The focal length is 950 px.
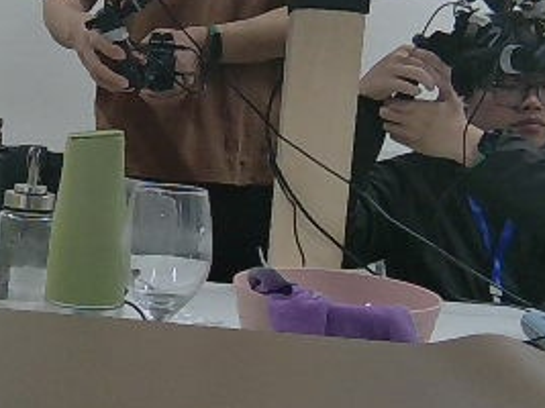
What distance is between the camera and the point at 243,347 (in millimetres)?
650

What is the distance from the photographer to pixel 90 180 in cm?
78.5

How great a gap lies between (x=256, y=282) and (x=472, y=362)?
0.829 feet

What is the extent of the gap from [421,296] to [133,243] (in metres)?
0.33

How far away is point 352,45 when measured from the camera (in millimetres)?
1283

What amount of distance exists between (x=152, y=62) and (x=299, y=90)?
329 mm

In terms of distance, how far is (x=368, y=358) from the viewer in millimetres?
656

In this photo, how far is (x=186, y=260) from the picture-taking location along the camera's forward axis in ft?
2.50

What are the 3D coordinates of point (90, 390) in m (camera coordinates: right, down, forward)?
(-0.101, 0.105, 0.523)

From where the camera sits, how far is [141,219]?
75.1 cm

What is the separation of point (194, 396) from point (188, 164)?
117.2cm

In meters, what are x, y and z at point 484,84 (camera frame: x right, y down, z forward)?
(0.300, -0.171, 1.410)

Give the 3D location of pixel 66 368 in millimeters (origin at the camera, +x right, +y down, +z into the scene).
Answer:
(-123, 99, 560)

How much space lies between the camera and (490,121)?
1.48 meters

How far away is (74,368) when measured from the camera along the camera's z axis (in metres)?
0.56

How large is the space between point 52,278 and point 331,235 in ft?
1.86

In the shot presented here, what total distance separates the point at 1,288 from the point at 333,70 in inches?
22.88

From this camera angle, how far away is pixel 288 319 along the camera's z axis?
0.82 meters
